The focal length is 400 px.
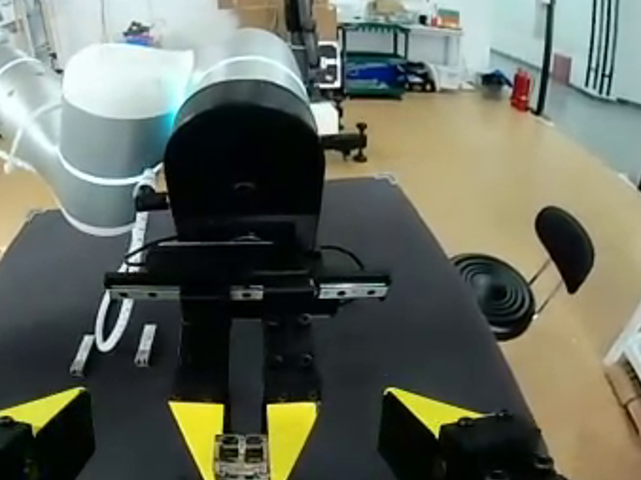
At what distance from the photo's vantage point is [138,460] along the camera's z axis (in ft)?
0.927

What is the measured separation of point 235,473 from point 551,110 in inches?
173.53

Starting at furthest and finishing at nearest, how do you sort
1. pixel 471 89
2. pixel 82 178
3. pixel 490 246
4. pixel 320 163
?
1. pixel 471 89
2. pixel 490 246
3. pixel 82 178
4. pixel 320 163

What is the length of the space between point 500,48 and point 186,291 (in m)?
4.986

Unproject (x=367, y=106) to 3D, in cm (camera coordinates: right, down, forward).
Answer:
(44.2, -116.6, 337.3)

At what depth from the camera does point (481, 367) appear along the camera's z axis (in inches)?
15.05

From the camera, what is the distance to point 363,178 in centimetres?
70.6

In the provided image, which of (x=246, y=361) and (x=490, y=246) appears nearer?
(x=246, y=361)

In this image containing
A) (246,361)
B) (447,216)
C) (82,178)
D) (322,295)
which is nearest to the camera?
(322,295)

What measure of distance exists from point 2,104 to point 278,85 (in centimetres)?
35.4

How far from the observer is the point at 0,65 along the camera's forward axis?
1.043 ft

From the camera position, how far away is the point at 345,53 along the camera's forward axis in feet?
11.461

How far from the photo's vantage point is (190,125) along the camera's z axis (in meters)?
0.144

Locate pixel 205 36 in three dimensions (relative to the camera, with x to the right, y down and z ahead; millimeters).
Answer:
(-978, -1874, 3196)

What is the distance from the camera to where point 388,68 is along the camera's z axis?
349.1cm

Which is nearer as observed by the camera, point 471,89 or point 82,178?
point 82,178

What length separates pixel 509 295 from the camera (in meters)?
1.034

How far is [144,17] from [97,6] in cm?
48.0

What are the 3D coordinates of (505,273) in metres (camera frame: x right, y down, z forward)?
(0.552, 0.091, 1.089)

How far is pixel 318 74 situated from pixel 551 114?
273.9 centimetres

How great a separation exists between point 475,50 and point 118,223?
472.7cm

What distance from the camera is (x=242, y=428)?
323 mm

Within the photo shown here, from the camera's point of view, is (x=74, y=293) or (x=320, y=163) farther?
(x=74, y=293)
